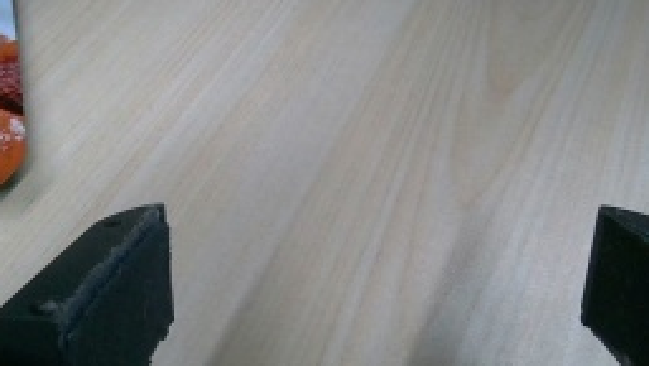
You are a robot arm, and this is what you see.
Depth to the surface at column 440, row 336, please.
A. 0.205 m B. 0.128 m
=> B.
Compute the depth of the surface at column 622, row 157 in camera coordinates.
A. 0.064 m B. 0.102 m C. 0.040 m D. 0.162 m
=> D.
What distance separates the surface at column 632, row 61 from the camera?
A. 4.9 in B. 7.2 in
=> B.
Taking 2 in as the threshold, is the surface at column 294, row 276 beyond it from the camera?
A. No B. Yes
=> B.
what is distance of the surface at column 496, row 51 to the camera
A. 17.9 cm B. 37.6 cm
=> A.
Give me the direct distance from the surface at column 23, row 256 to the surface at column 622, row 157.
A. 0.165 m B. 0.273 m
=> A.
